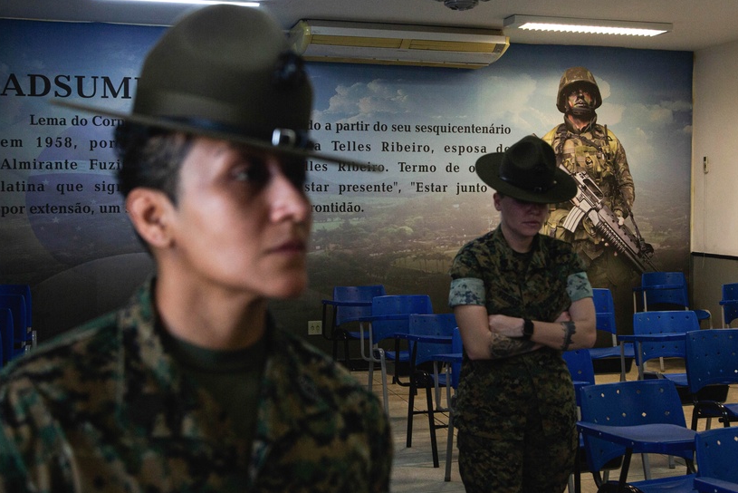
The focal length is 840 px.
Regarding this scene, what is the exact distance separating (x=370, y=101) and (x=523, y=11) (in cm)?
193

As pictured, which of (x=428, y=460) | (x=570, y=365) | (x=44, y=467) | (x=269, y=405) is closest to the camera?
(x=44, y=467)

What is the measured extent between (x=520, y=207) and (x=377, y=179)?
6007 millimetres

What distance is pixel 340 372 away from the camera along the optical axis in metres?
0.97

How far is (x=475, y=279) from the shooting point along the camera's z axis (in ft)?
9.49

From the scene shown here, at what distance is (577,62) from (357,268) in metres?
3.40

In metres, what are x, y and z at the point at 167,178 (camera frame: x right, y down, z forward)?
(-0.20, -0.07, 0.85)

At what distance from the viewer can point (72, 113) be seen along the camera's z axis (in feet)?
26.0

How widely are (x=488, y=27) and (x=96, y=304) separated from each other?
475 centimetres

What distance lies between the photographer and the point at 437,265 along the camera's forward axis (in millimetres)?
9084

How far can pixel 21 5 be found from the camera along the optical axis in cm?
738

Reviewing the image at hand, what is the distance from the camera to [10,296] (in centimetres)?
648

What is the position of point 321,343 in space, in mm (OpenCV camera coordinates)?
(-496, 1026, 8841)

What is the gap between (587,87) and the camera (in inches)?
370

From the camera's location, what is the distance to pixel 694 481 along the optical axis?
2.63m

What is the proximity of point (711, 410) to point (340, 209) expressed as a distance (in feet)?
15.8

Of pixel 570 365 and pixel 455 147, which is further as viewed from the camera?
pixel 455 147

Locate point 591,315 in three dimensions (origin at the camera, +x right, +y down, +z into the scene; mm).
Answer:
(770, 239, 2906)

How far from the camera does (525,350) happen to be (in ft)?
9.28

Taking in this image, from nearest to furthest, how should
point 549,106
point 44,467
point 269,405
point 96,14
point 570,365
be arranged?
1. point 44,467
2. point 269,405
3. point 570,365
4. point 96,14
5. point 549,106

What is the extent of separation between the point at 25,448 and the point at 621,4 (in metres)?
7.63

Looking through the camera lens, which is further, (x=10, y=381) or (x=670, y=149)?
(x=670, y=149)

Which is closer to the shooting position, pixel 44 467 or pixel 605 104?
pixel 44 467
